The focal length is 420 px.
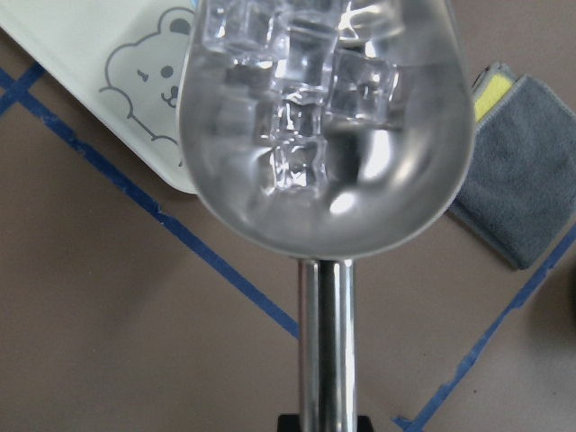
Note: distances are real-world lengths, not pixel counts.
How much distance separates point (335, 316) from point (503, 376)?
0.968ft

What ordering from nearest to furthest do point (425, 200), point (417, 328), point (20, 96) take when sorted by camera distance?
1. point (425, 200)
2. point (20, 96)
3. point (417, 328)

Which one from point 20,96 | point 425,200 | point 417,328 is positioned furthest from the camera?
point 417,328

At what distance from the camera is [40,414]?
0.30 m

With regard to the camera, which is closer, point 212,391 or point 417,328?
point 212,391

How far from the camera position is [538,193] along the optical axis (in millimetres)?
329

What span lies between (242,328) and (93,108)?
0.19 meters

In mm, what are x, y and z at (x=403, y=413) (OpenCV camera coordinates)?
(92, 160, 334)

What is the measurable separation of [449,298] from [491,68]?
0.621 feet

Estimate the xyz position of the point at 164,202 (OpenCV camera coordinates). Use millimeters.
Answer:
(-92, -9, 306)

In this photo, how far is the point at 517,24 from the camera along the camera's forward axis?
1.118 feet

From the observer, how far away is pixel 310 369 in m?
0.12

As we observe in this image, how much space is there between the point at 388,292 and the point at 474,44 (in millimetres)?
212

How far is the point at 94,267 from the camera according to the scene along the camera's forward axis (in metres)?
0.30

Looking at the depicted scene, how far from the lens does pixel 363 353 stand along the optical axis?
329 millimetres

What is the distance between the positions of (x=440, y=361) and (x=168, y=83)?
30.3 cm

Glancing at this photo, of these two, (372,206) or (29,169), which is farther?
(29,169)

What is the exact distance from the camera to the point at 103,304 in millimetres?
302

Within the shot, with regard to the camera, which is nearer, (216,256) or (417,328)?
(216,256)

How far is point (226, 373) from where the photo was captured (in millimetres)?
315

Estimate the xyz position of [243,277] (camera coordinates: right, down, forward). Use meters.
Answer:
(-0.035, 0.048, 0.316)

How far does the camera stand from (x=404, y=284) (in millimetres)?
332

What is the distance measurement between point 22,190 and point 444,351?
13.48 inches
